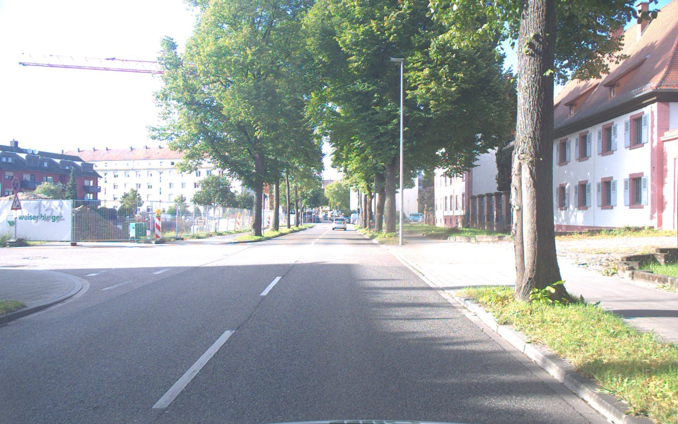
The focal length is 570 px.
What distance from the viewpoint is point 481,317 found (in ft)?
26.4

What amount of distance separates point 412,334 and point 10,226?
24.8 metres

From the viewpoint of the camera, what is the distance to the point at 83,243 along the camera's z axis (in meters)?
26.8

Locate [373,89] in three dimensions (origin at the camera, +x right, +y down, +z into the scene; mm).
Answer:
(1527, -6006, 30324)

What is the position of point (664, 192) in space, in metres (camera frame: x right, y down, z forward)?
(15.32, -0.72, 27.36)

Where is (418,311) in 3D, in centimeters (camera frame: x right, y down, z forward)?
(113, 150, 870)

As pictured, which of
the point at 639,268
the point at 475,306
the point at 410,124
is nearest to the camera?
the point at 475,306

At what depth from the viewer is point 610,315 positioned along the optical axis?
7.12 meters

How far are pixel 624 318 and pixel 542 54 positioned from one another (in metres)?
3.55

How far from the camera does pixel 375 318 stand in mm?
8144

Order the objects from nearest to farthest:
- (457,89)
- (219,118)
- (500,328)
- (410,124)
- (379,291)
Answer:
(500,328) → (379,291) → (457,89) → (410,124) → (219,118)

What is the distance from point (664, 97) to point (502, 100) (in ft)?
24.5

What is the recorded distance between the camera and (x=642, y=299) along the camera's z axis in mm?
9406

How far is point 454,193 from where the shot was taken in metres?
75.5

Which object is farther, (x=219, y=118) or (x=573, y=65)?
(x=219, y=118)

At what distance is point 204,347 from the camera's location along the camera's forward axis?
6.43 m

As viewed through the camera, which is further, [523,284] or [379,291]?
[379,291]

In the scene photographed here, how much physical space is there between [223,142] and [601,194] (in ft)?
75.8

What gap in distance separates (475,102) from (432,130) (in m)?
3.86

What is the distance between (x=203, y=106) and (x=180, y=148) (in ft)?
10.9

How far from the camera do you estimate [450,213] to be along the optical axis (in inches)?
3068

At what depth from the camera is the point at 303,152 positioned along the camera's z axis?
2003 inches

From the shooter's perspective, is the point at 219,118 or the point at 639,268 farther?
the point at 219,118
